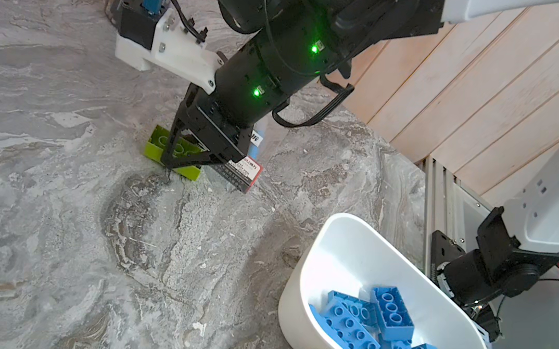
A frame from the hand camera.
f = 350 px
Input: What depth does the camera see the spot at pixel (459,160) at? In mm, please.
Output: 789
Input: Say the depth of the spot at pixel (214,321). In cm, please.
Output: 31.4
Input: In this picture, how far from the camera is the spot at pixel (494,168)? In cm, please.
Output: 77.5
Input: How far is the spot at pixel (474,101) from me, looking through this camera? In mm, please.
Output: 723
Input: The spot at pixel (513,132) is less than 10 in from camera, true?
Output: no
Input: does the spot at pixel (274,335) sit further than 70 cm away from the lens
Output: no
